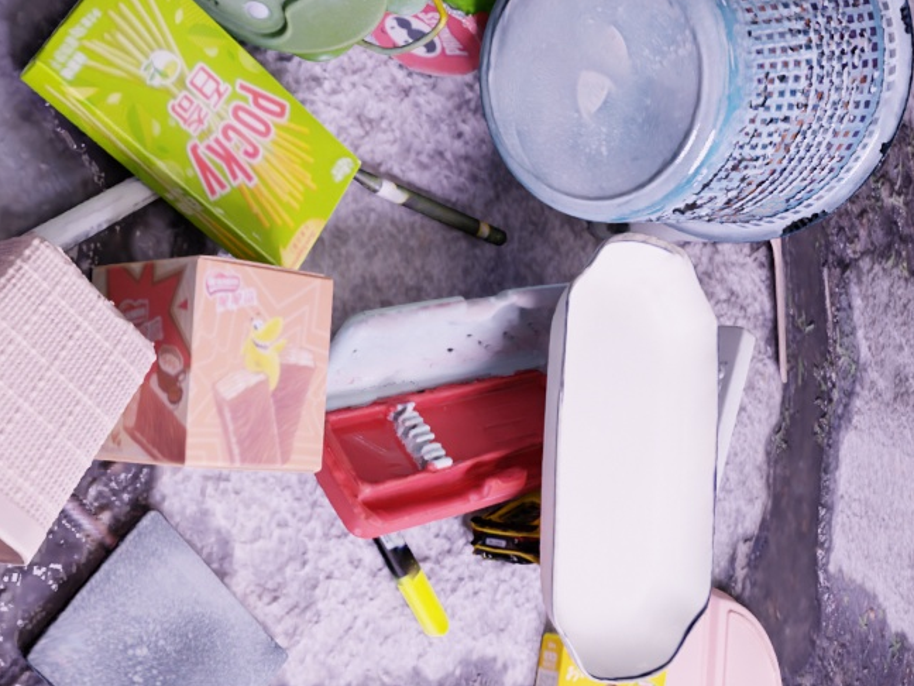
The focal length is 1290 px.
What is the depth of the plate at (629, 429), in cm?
77.8
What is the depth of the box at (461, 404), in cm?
74.4
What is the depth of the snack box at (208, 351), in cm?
61.6
